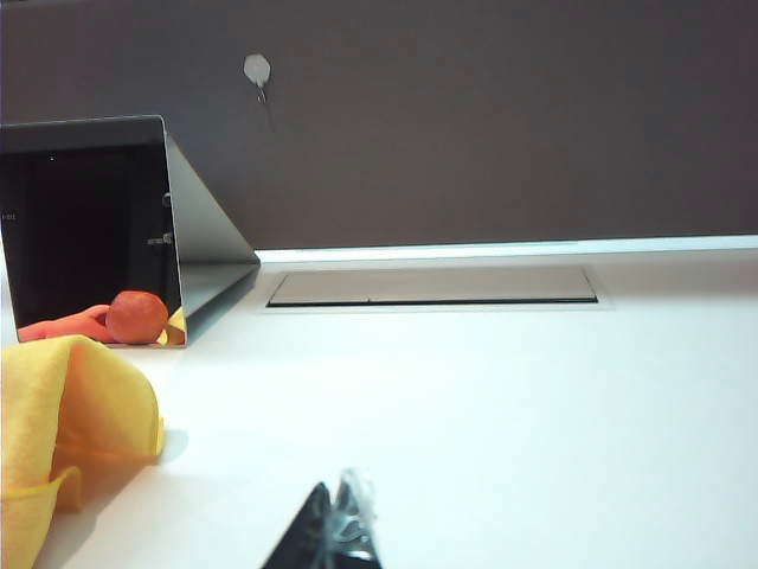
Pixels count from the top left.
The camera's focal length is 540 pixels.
I need the 3D location of the yellow rag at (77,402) in the camera's coordinate frame (x right, y down, z forward). What is it in mm?

(-212, 82, 372)

